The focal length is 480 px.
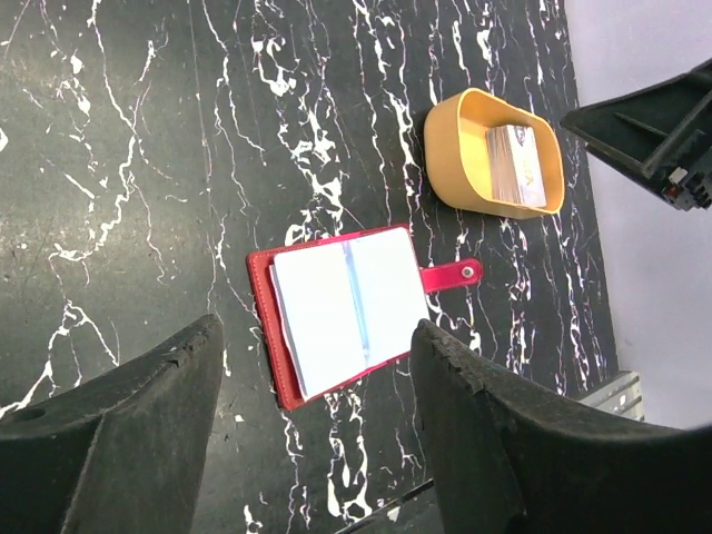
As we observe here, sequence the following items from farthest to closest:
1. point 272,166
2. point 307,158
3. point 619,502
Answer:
point 307,158
point 272,166
point 619,502

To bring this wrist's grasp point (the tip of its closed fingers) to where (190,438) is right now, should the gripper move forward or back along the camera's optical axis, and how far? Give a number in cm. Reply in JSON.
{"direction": "back", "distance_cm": 3.9}

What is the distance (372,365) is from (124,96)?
0.788 ft

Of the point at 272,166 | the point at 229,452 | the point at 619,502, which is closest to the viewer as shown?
the point at 619,502

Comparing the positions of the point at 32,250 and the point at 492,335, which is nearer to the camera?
the point at 32,250

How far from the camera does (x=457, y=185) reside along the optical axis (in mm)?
417

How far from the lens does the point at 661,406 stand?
2.294ft

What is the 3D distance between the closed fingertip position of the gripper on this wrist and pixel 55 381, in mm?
156

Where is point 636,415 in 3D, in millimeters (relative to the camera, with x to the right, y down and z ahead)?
(401, 213, 709)

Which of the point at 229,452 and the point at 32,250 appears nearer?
the point at 32,250

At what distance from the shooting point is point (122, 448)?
0.073 metres

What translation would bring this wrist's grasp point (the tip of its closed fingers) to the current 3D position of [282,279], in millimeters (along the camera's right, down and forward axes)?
(-36, -11, 161)

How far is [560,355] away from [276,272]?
41.0 centimetres

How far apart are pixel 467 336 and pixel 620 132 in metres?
0.211

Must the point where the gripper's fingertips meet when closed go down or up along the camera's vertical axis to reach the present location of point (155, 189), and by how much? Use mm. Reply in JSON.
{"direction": "up", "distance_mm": 63}

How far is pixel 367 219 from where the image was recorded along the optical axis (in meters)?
0.383

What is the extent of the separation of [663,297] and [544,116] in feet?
0.984

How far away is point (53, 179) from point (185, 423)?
0.187 meters

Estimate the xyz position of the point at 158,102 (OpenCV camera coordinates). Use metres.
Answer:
(-0.116, -0.096, 0.274)

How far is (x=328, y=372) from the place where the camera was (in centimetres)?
32.8

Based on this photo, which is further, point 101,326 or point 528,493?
point 101,326

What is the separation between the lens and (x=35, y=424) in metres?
0.065

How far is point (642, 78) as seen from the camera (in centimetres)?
68.2

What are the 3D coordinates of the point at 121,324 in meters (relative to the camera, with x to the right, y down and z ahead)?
(-0.124, 0.030, 0.246)

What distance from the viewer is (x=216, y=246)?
0.290m

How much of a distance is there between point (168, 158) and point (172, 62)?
61mm

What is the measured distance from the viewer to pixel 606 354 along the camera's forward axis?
674mm
